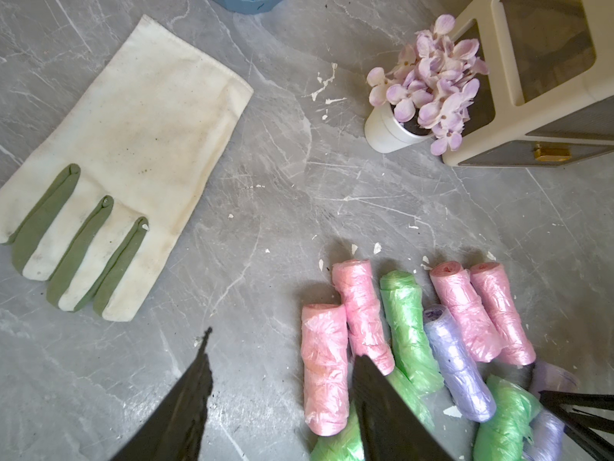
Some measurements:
**Question:** Seen in this image, does the gripper lie right or left of the pink roll at (352, 277)?
**Answer:** left

**Question:** To bring the purple roll at (464, 383) to the glove, is the motion to the right or to the left in the image?
**Answer:** left

**Question:** To head to the pink roll at (352, 277), should the purple roll at (464, 383) move down or up in the image?
**Answer:** up

**Question:** Would advancing the gripper 10 inches along its pointing direction carry the fingertips beyond the point level with the pink roll at (352, 277)? True or false?
**Answer:** True.

